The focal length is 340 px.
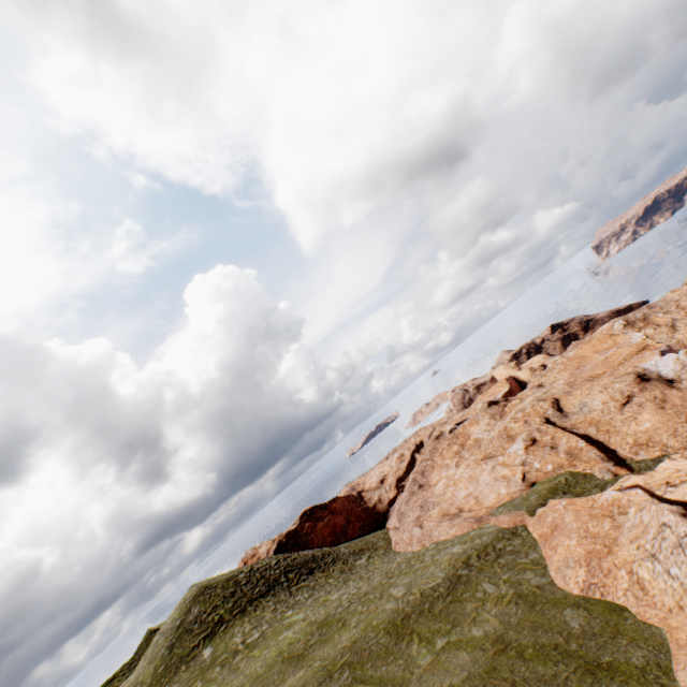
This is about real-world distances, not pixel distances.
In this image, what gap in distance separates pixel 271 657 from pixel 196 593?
1932cm

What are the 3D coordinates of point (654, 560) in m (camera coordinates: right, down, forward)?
(11.68, 8.17, 12.91)

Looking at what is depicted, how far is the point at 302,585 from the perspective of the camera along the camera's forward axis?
33562mm

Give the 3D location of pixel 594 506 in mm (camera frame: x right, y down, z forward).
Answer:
(13431, 8714, 18406)

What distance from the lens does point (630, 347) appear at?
127 feet

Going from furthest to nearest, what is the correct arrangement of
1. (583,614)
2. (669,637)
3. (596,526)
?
1. (596,526)
2. (583,614)
3. (669,637)

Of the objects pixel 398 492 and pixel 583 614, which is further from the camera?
pixel 398 492

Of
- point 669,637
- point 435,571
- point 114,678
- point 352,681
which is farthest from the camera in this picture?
point 114,678

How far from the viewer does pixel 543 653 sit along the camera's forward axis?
12266mm

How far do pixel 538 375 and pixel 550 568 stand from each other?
52.1 m

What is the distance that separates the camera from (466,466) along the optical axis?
41.1m

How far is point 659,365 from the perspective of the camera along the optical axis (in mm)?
30172

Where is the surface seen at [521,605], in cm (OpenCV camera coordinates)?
(800, 1183, 1548)

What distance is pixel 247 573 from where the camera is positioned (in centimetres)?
3750

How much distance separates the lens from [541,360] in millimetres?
78500

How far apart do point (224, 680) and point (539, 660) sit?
22344mm

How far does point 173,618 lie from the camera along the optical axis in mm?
35906

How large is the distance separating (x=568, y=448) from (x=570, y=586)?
1844 centimetres

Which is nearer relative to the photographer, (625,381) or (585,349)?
(625,381)

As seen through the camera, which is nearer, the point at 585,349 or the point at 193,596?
the point at 193,596

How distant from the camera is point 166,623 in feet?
120

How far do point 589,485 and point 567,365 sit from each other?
26.5 meters

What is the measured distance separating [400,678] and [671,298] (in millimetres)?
69632
